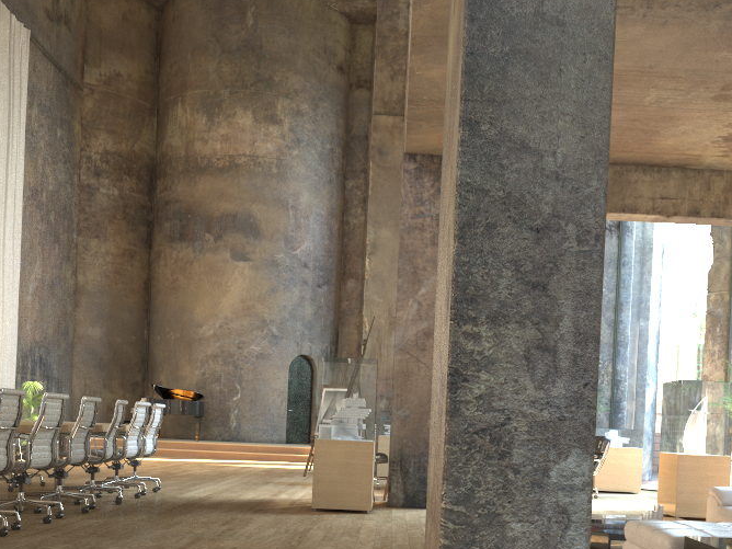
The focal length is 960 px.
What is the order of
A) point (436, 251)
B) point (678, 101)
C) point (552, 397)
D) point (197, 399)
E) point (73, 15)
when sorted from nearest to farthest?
point (552, 397)
point (678, 101)
point (436, 251)
point (197, 399)
point (73, 15)

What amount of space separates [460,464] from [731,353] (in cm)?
2420

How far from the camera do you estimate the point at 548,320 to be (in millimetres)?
2830

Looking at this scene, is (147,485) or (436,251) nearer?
(436,251)

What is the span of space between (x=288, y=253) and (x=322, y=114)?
3.76 m

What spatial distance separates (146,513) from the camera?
28.0ft

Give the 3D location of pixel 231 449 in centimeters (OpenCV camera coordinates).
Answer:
(-303, 392, 2152)

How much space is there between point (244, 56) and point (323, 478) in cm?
1750

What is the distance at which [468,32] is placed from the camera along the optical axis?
9.73 feet

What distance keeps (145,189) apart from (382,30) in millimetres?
10110

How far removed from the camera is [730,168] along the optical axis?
10.6 metres

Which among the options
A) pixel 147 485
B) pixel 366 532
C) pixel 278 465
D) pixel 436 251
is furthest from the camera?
pixel 278 465

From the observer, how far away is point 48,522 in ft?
24.3

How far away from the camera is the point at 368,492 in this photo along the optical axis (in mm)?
9382

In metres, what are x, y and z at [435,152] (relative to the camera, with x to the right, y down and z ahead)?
(0.76, -1.28, 10.76)

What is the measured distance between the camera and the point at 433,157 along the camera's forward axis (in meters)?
10.8

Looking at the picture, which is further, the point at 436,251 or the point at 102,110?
the point at 102,110

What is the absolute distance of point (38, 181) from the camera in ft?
73.0

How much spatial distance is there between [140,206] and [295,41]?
5757 millimetres

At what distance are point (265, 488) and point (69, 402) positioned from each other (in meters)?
13.1

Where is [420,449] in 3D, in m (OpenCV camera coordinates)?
(0.59, 1.89, 10.34)

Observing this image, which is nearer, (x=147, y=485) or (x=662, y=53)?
(x=662, y=53)

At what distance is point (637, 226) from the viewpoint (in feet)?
158
